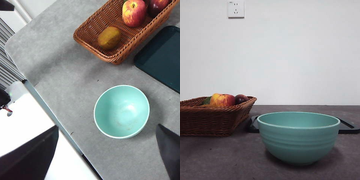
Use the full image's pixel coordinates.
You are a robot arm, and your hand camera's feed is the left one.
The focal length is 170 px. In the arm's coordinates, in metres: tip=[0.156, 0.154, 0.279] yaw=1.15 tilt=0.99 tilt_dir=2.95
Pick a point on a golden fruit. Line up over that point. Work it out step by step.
Golden fruit: pixel (109, 37)
Going straight down, the gripper lands at: (149, 175)
Offset right in the picture ≈ -0.059 m
Offset up in the picture ≈ 0.336 m
Picture right, in the arm's axes = (cos(yaw), sin(yaw)) = (cos(1.15), sin(1.15)) = (0.408, 0.913)
Picture up, in the arm's axes = (-sin(yaw), cos(yaw)) = (-0.913, 0.408)
Move = offset right * picture right + offset up * picture up = -0.059 * (0.408, 0.913) + 0.336 * (-0.913, 0.408) = (-0.331, 0.083) m
Target = tip + move = (0.156, 0.154) + (-0.331, 0.083) = (-0.175, 0.237) m
Length of the move = sqrt((-0.331)^2 + 0.083^2) = 0.341 m
Already lined up (within 0.02 m)? 0.341 >= 0.02, so no
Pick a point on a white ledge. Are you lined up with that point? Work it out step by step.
White ledge: pixel (25, 123)
Going straight down, the gripper lands at: (149, 175)
Offset right in the picture ≈ -0.324 m
Offset up in the picture ≈ 0.137 m
Picture right, in the arm's axes = (cos(yaw), sin(yaw)) = (cos(1.15), sin(1.15)) = (0.408, 0.913)
Picture up, in the arm's axes = (-sin(yaw), cos(yaw)) = (-0.913, 0.408)
Move = offset right * picture right + offset up * picture up = -0.324 * (0.408, 0.913) + 0.137 * (-0.913, 0.408) = (-0.257, -0.240) m
Target = tip + move = (0.156, 0.154) + (-0.257, -0.240) = (-0.101, -0.086) m
Length of the move = sqrt((-0.257)^2 + (-0.240)^2) = 0.352 m
Lined up (within 0.02 m)? 0.352 >= 0.02, so no
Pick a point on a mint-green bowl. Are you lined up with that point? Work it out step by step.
Mint-green bowl: pixel (121, 111)
Going straight down, the gripper lands at: (149, 175)
Offset right in the picture ≈ -0.048 m
Offset up in the picture ≈ 0.139 m
Picture right, in the arm's axes = (cos(yaw), sin(yaw)) = (cos(1.15), sin(1.15)) = (0.408, 0.913)
Picture up, in the arm's axes = (-sin(yaw), cos(yaw)) = (-0.913, 0.408)
Move = offset right * picture right + offset up * picture up = -0.048 * (0.408, 0.913) + 0.139 * (-0.913, 0.408) = (-0.146, 0.013) m
Target = tip + move = (0.156, 0.154) + (-0.146, 0.013) = (0.010, 0.167) m
Length of the move = sqrt((-0.146)^2 + 0.013^2) = 0.147 m
Lined up (within 0.02 m)? 0.147 >= 0.02, so no
